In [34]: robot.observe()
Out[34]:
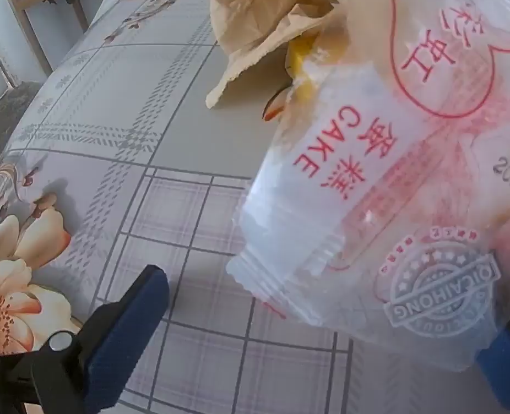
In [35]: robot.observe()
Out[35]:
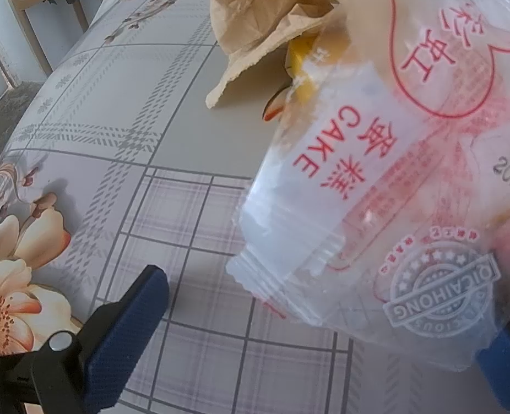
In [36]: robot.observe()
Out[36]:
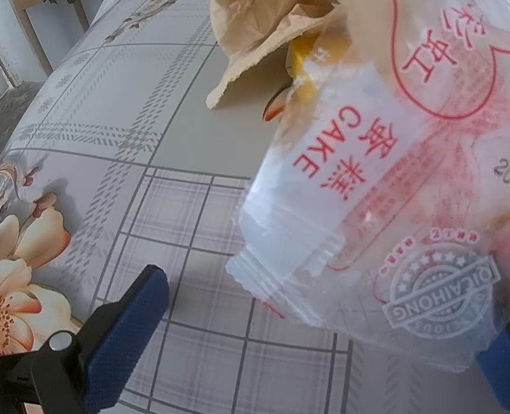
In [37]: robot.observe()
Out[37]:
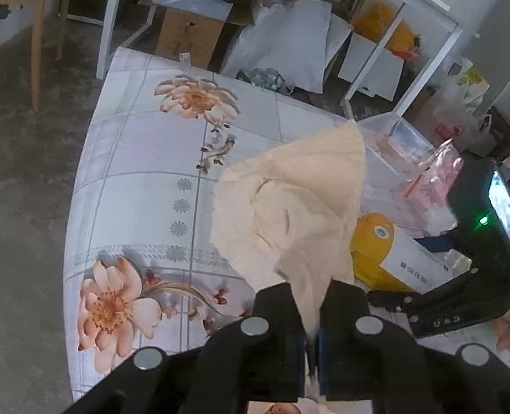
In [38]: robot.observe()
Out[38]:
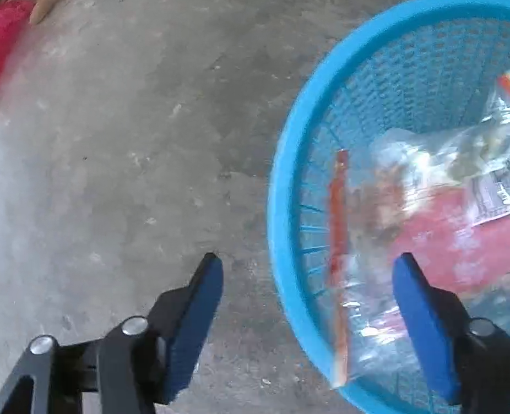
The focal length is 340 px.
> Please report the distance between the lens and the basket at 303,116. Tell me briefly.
Maybe 16.5 centimeters.
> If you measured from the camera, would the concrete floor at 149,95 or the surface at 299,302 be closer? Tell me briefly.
It's the surface at 299,302.
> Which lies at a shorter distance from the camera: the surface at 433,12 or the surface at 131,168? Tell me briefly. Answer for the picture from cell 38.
Pretty sure it's the surface at 433,12.
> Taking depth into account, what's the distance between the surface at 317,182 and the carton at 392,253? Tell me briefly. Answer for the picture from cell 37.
Somewhere around 21.4 centimeters.
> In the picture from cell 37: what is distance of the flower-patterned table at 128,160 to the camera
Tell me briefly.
The depth is 32.4 centimeters.
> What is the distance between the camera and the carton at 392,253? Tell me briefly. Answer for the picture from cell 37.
Close to 29.8 centimeters.
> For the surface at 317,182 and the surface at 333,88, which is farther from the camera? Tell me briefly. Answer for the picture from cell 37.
The surface at 333,88 is farther.
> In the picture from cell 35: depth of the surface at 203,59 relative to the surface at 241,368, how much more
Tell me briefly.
9.2 centimeters behind.
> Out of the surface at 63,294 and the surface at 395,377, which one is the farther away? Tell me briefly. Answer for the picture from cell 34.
I'd go with the surface at 63,294.
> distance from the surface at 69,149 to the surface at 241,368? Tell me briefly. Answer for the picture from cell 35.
Around 14.7 centimeters.
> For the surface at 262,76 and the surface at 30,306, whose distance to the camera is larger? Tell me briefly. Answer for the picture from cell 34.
Probably the surface at 262,76.
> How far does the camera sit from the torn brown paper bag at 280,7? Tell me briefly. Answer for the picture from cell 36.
Looks like 14.3 centimeters.
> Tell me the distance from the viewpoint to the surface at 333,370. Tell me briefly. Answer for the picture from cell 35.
Somewhere near 10.1 centimeters.
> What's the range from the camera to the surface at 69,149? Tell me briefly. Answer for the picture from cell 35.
Its depth is about 17.1 centimeters.
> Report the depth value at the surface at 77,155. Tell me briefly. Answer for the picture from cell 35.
Its depth is about 16.7 centimeters.
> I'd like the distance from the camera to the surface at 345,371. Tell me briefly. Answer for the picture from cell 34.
That's 10.0 centimeters.
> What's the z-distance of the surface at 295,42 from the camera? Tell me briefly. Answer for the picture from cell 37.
Around 140.7 centimeters.
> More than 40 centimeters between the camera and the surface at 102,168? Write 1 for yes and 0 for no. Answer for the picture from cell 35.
0
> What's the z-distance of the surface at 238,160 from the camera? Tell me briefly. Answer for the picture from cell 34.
I'd estimate 15.2 centimeters.
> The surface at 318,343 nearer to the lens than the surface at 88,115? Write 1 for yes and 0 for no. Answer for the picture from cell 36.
1
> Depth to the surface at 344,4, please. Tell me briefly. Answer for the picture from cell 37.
Estimated at 166.1 centimeters.
